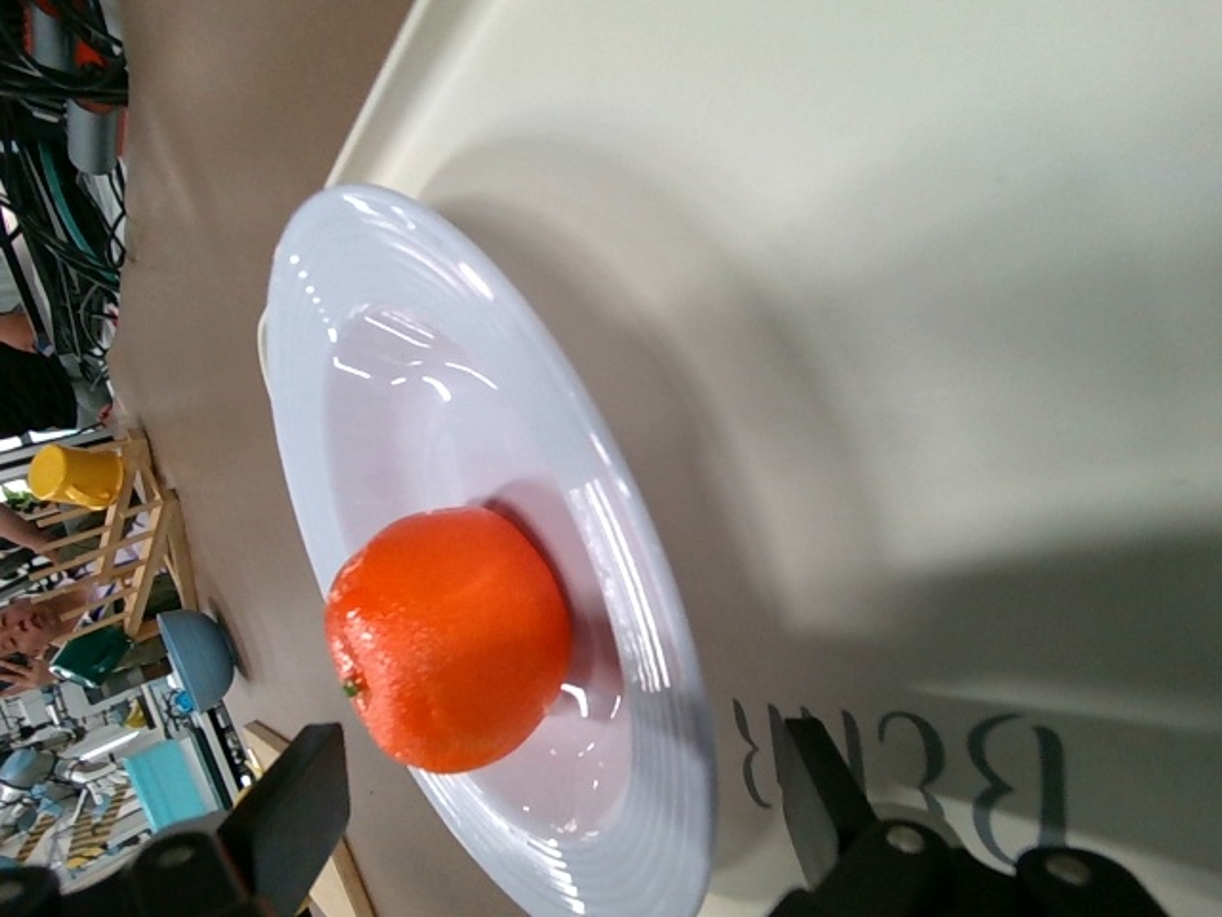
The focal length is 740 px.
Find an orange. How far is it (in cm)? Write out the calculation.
Location: (447, 616)
Endpoints: (395, 522), (509, 751)
Apparent size = sqrt((509 - 395)**2 + (751 - 522)**2) = 256 px
True size ~ 7.0 cm
Depth = focal length * true size / apparent size = 740 * 7.0 / 256 = 20.2 cm
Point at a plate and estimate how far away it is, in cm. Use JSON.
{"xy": [422, 390], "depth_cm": 22.7}
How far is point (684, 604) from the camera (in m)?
0.19
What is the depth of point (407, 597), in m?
0.19
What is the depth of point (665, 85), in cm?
14.0
